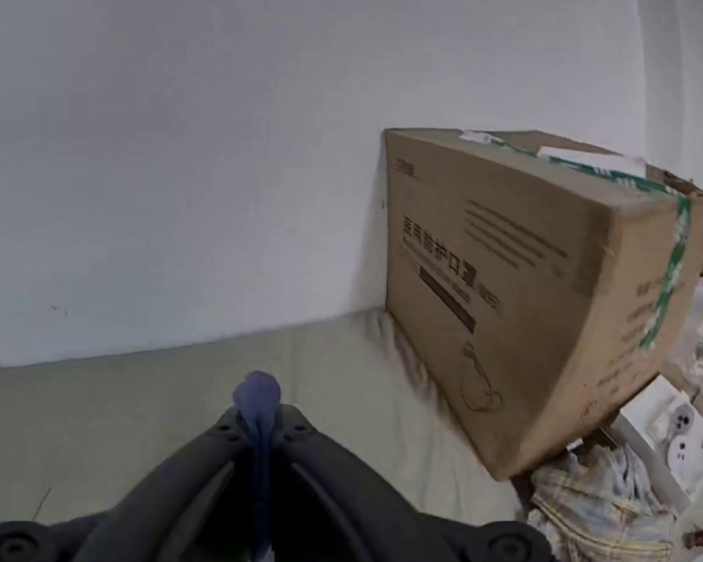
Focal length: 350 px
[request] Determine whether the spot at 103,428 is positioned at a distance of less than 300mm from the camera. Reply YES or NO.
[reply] NO
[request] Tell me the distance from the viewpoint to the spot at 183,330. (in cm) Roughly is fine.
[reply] The estimated depth of the spot at 183,330 from the camera is 86cm.
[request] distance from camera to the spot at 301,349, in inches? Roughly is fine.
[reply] The spot at 301,349 lies at roughly 34in from the camera.
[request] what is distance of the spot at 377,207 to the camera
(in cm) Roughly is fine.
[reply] The depth of the spot at 377,207 is 89cm.
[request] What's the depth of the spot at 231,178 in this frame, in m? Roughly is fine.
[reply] The distance from the camera to the spot at 231,178 is 0.73m.
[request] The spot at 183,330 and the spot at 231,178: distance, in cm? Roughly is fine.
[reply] The distance of the spot at 183,330 from the spot at 231,178 is about 44cm.
